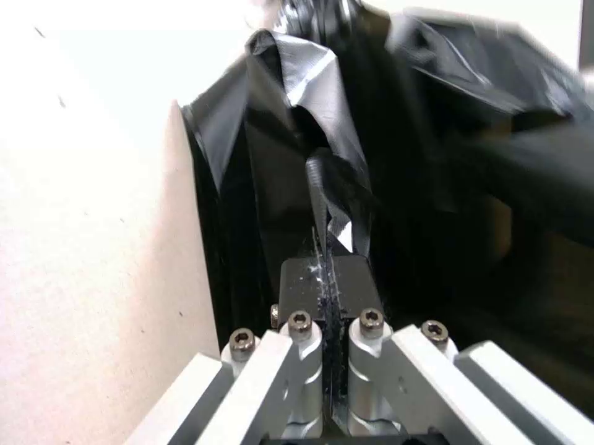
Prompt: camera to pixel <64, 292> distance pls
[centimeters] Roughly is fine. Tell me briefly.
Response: Pixel <64, 292> appears at a camera distance of 28 centimeters.

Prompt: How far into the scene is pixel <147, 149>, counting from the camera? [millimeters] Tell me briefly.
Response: Pixel <147, 149> lies at roughly 282 millimeters from the camera.

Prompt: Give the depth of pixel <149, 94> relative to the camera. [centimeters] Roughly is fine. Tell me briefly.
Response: The range from the camera to pixel <149, 94> is 28 centimeters.

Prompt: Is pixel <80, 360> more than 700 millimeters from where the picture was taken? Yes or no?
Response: no

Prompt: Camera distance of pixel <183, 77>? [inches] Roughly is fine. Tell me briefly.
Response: Pixel <183, 77> has a depth from the camera of 11 inches.

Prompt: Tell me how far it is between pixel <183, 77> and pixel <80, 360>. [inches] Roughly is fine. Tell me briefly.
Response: The distance separating pixel <183, 77> and pixel <80, 360> is roughly 9 inches.

